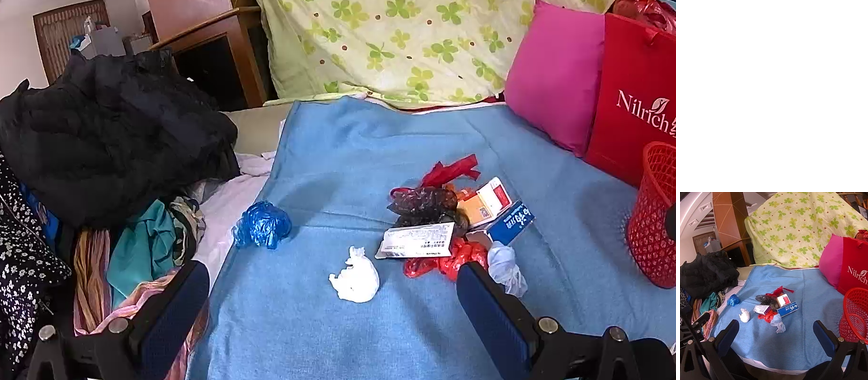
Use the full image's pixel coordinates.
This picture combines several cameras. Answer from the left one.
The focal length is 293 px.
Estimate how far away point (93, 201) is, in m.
0.387
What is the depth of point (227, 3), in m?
0.841
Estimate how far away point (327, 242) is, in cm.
45.2
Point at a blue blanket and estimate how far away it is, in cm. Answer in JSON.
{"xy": [331, 327], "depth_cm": 32.4}
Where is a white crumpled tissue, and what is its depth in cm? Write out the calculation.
Location: (354, 277)
Opposite edges: (334, 288), (374, 265)
Span in the image = √((374 - 334)² + (288 - 265)²) = 46 px
True span ≈ 5.8 cm
Depth = focal length · true span / span in the image = 293 · 5.8 / 46 = 36.9 cm
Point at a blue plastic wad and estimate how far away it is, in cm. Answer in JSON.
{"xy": [262, 225], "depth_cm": 44.1}
